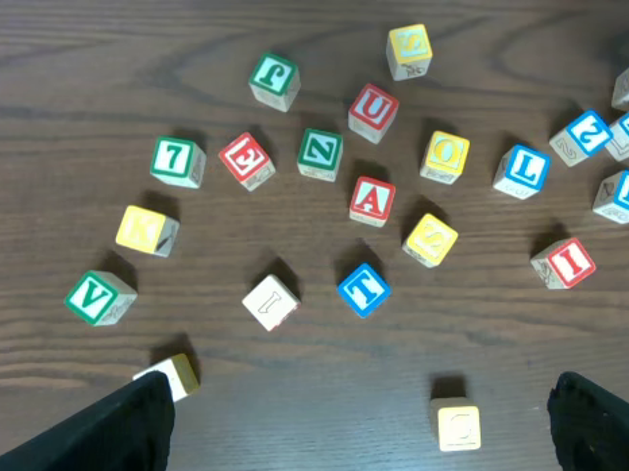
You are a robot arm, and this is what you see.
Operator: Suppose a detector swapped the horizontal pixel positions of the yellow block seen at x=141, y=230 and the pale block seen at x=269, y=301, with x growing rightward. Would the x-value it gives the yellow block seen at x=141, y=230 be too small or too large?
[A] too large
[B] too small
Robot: [A] too large
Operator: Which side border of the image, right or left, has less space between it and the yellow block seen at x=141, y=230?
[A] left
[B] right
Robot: [A] left
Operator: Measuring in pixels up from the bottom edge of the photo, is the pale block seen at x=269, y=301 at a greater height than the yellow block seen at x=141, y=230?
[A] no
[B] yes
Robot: [A] no
